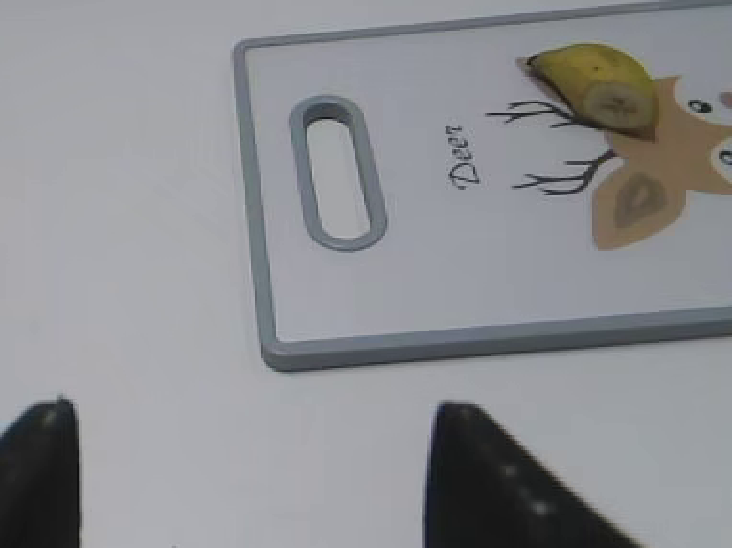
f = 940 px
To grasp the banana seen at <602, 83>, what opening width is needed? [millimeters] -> about 38 mm
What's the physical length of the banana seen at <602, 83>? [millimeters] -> about 71 mm
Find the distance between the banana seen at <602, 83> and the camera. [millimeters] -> about 476 mm
